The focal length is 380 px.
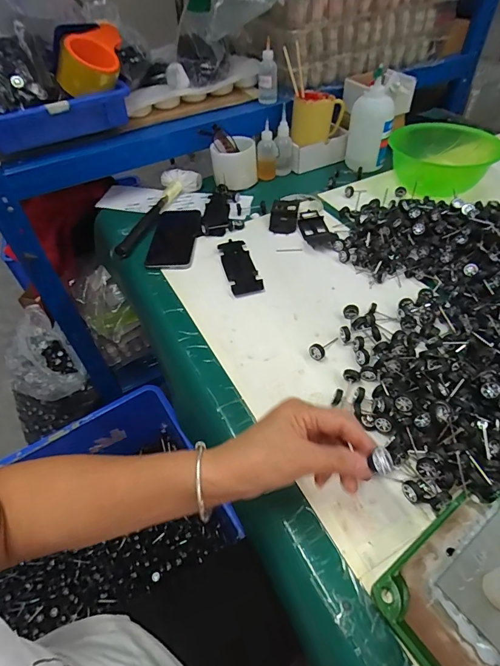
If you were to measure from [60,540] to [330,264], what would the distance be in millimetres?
486

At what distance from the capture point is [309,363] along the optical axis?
469 mm

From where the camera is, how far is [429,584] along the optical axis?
0.287m

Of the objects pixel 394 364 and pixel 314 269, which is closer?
pixel 394 364

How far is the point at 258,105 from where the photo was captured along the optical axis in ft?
2.583

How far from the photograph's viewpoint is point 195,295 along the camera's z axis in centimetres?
56.6

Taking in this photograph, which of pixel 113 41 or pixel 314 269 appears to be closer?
pixel 314 269

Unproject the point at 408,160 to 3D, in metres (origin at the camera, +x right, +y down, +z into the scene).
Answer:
(0.295, -0.321, 0.710)

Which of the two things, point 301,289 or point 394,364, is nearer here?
point 394,364

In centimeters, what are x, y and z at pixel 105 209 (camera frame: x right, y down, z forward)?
(-28.2, -24.1, 74.5)

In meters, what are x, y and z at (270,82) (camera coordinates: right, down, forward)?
(0.042, -0.503, 0.766)

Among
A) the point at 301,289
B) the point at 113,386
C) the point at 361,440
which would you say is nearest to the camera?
the point at 361,440

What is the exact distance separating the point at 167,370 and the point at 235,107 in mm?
703

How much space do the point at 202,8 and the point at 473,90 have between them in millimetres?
757

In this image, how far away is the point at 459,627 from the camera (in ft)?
0.886

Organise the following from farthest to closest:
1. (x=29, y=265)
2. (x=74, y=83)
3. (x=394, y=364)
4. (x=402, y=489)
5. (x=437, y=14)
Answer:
(x=437, y=14), (x=29, y=265), (x=74, y=83), (x=394, y=364), (x=402, y=489)

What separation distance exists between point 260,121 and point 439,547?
80.4 centimetres

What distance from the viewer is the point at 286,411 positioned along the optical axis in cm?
31.8

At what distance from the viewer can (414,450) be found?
38.3cm

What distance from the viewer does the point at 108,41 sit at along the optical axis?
66.4cm

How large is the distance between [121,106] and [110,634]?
0.775 m

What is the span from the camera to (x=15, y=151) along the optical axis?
0.645 m

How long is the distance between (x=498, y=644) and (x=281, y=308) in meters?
0.389
